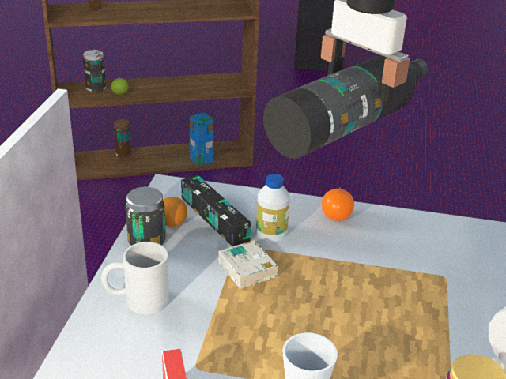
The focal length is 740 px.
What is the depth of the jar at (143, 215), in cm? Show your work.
Physical size ≈ 6.6 cm
Edge pixels: (126, 216), (164, 215)
Size in the image = √((164 − 126)² + (216 − 215)²) = 38 px
Depth = focal length × physical size / size in the image = 740 × 6.6 / 38 = 128.5 cm
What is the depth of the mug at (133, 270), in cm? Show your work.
Physical size ≈ 10.7 cm
Edge pixels: (133, 244), (135, 311)
Size in the image = √((135 − 133)² + (311 − 244)²) = 67 px
Depth = focal length × physical size / size in the image = 740 × 10.7 / 67 = 118.2 cm
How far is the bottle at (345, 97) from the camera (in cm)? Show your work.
Physical size ≈ 8.5 cm
Edge pixels: (334, 73), (360, 127)
Size in the image = √((360 − 334)² + (127 − 73)²) = 60 px
Depth = focal length × physical size / size in the image = 740 × 8.5 / 60 = 104.8 cm
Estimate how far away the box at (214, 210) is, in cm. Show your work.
Physical size ≈ 5.5 cm
Edge pixels: (205, 221), (225, 200)
Size in the image = √((225 − 205)² + (221 − 200)²) = 29 px
Depth = focal length × physical size / size in the image = 740 × 5.5 / 29 = 140.3 cm
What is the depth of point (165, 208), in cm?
135.6
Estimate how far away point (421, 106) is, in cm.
350.8
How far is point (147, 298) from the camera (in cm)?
116.8
